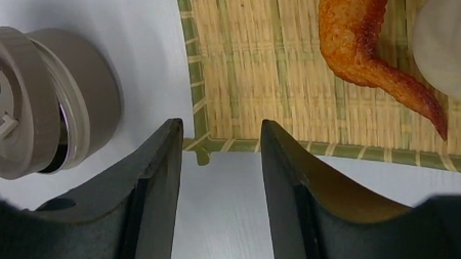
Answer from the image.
What direction, left or right, puts the gripper in line with the lid near [6, 117]? Return JSON.
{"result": "left"}
Along the approach axis only, how far from the fingertips to the lid near [6, 117] (mm)? Return JSON.
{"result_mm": 84}
